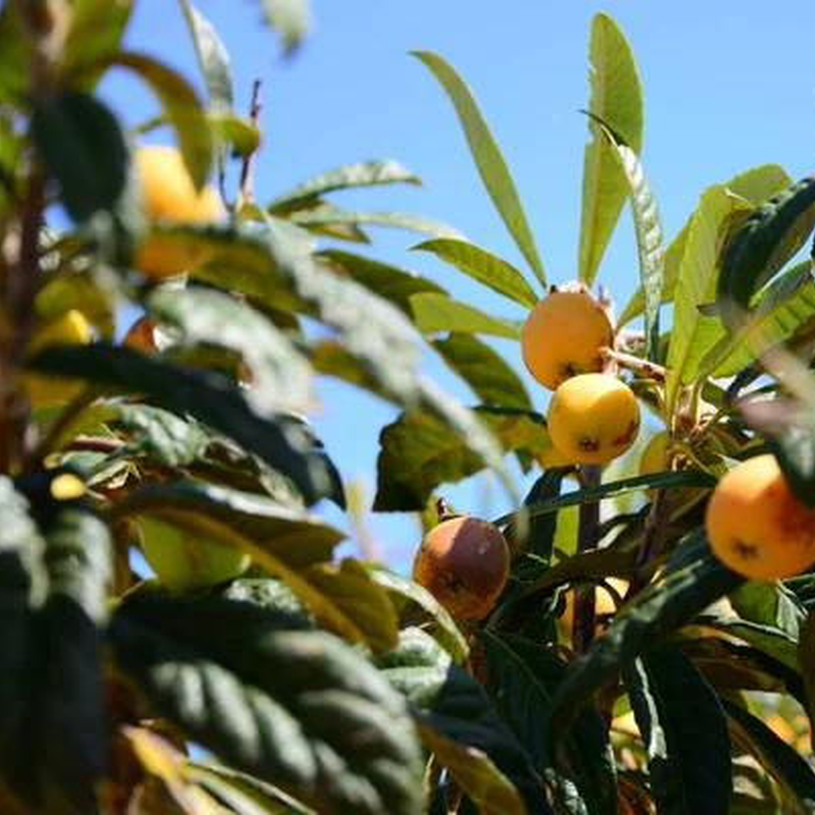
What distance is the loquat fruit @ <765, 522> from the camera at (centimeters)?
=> 67.4cm
